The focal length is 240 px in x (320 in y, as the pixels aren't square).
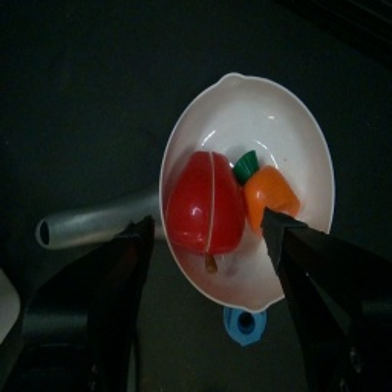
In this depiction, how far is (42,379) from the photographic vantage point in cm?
6.5

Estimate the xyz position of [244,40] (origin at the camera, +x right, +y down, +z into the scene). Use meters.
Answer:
(0.041, -0.099, 0.202)

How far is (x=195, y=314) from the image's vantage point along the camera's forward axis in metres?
0.20

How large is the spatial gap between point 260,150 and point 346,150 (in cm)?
7.2

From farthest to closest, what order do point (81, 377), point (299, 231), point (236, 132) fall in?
point (236, 132) → point (299, 231) → point (81, 377)

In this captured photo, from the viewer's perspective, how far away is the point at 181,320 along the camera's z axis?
0.664 feet

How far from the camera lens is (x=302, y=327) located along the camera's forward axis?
0.349 ft

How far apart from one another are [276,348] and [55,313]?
6.87 inches

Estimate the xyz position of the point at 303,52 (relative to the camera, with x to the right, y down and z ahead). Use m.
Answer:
(0.091, -0.090, 0.199)

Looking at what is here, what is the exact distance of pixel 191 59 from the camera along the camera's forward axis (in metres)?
0.21

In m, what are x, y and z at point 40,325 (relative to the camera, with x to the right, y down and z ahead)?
(-0.045, 0.028, 0.070)

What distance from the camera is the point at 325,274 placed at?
87mm

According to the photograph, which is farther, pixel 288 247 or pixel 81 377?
pixel 288 247

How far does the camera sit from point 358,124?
193 mm

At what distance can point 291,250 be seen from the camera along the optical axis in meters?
0.11

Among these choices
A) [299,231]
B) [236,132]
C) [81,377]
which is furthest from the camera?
[236,132]

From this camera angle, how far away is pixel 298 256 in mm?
106

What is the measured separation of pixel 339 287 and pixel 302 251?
2.3 cm

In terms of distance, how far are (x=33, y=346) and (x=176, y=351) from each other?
151mm

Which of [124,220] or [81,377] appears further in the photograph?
[124,220]

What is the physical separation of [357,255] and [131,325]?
9.5cm

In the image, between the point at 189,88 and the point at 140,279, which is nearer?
the point at 140,279
